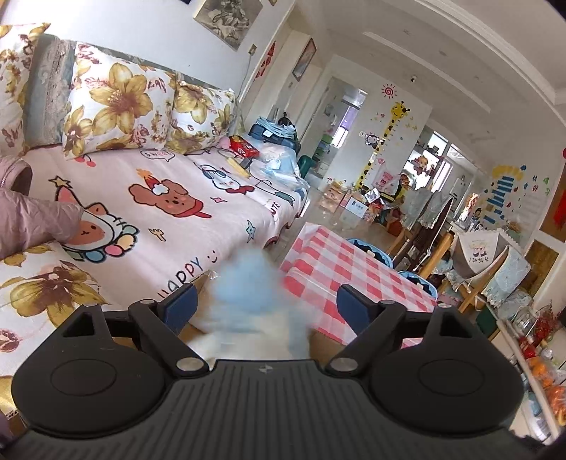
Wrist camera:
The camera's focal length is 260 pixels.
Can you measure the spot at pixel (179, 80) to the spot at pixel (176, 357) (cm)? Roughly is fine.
129 centimeters.
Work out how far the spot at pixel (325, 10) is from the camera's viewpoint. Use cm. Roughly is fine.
226 centimeters.
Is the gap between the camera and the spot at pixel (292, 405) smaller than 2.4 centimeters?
No.
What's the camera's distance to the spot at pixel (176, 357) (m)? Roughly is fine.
0.06 meters.
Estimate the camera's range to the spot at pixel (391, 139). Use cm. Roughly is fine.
373 centimeters.
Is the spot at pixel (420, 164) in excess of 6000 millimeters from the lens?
No.
